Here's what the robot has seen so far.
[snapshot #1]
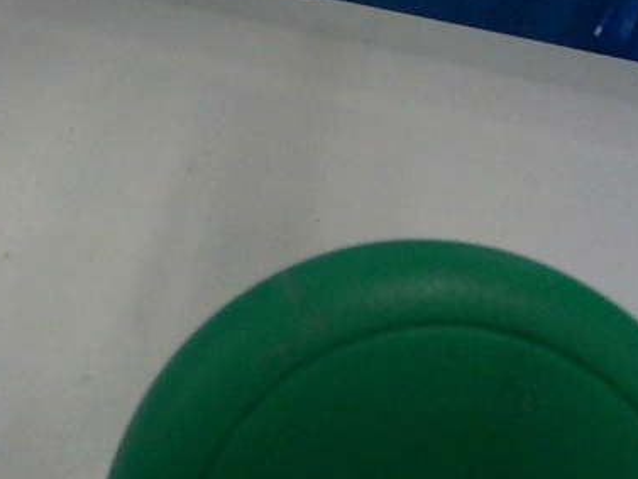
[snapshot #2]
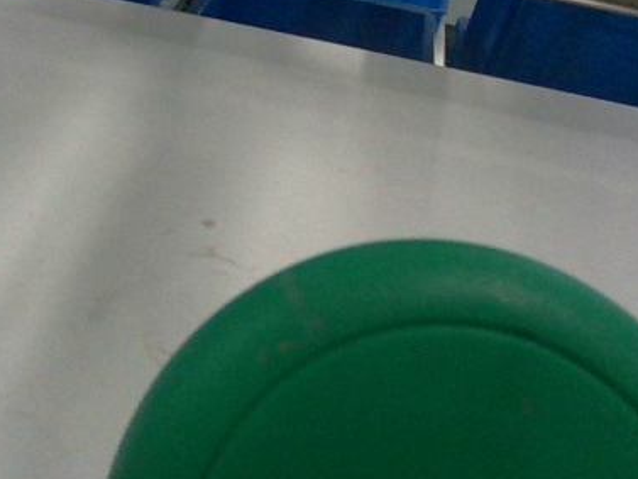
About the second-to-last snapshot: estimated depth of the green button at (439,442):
0.06 m
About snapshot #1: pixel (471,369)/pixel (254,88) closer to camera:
Pixel (471,369)
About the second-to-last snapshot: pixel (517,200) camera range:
0.34 m
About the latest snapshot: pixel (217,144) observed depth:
0.37 m
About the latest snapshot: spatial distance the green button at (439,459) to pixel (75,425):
0.22 m
